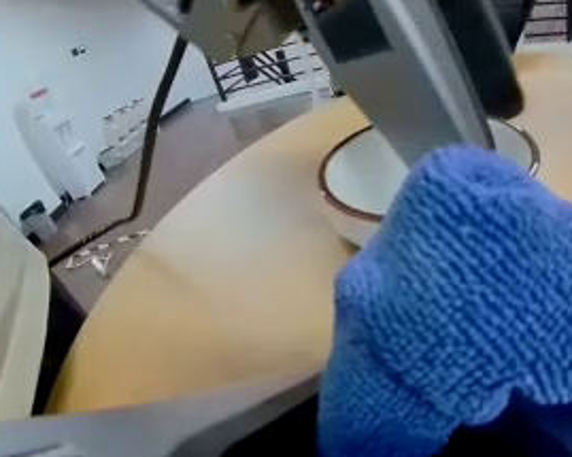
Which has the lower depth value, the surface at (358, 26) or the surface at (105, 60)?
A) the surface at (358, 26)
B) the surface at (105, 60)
A) the surface at (358, 26)
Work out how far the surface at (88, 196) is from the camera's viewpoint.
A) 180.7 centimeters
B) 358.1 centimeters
B) 358.1 centimeters
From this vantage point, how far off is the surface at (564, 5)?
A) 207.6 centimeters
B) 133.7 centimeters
A) 207.6 centimeters
